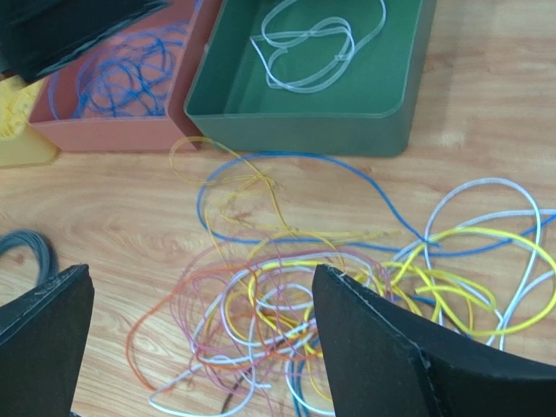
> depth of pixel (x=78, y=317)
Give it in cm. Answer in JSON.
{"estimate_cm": 12.6}
